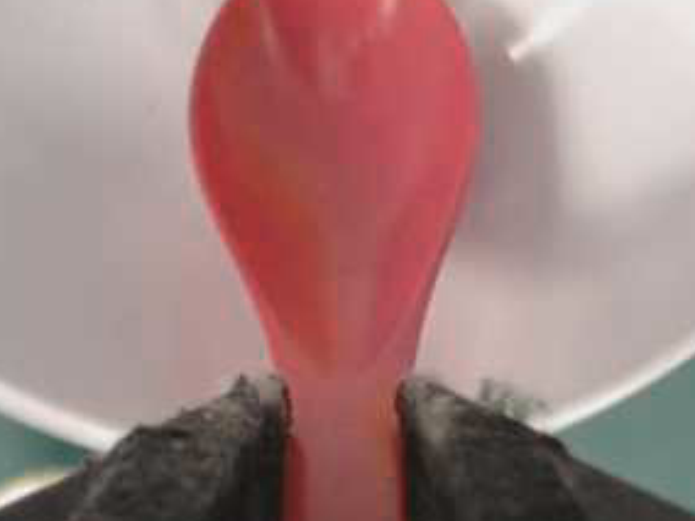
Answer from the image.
In this picture, how far from the camera is the spot at 568,319? Round it. Spell it out.
Twenty-one centimetres.
What distance is the spot at 571,84 from the camera at? Round it. Spell it out.
Twenty-three centimetres.
What's the depth to the spot at 174,304? Round it. Spell it out.
Twenty-two centimetres.
Given 9 centimetres, is the spot at 74,169 nearer the camera than that? (yes/no)
No.
How far apart, point to point, are the spot at 74,169 and the spot at 522,377? Round it. Spell it out.
Seven centimetres.
What distance is the spot at 649,101 from the camera at? Round it. Spell it out.
Twenty-two centimetres.
How far back from the lens is the spot at 522,377? Round it. Spell it out.
Twenty centimetres.
Please give distance of the spot at 99,231 from the spot at 571,84. Round it. Spell it out.
Seven centimetres.
